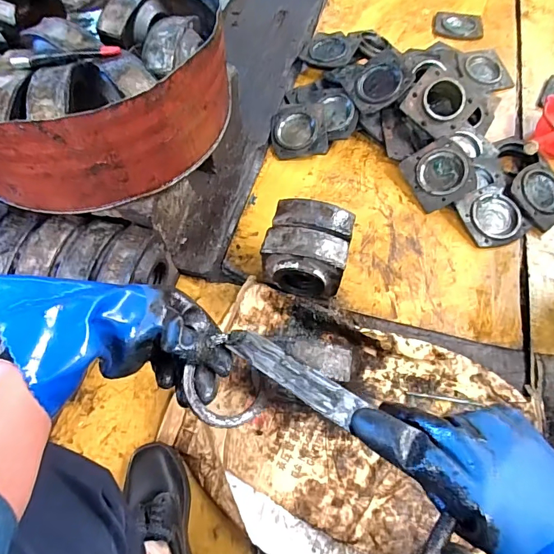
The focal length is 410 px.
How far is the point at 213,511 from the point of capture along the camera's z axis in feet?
2.199

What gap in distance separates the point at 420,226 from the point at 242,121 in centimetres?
52.4

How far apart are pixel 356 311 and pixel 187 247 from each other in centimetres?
38.4

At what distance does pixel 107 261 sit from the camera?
2.340 feet

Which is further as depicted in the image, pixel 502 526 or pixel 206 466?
pixel 206 466

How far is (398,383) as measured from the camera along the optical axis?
2.529 ft

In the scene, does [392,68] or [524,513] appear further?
[392,68]

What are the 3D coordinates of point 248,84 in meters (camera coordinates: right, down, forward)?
(-0.081, -0.541, 1.153)

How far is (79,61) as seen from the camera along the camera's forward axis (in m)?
0.681

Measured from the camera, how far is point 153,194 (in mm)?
743

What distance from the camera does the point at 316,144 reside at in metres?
1.035

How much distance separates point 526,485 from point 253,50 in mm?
1286

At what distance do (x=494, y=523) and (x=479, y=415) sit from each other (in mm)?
72

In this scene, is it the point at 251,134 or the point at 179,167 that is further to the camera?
the point at 251,134

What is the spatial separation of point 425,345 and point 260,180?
0.541 metres

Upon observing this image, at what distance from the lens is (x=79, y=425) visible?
0.737m

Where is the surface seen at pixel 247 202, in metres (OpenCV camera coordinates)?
(-0.070, -0.176, 0.974)

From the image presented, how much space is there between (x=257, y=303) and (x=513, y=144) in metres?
0.748

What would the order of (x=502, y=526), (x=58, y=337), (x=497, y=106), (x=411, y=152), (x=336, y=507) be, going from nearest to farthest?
(x=502, y=526)
(x=58, y=337)
(x=336, y=507)
(x=411, y=152)
(x=497, y=106)

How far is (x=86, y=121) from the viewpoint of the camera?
591 millimetres

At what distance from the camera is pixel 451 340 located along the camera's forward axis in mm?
810

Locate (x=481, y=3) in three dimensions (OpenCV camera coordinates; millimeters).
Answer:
(702, -936, 1407)

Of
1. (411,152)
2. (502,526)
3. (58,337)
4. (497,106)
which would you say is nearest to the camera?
(502,526)
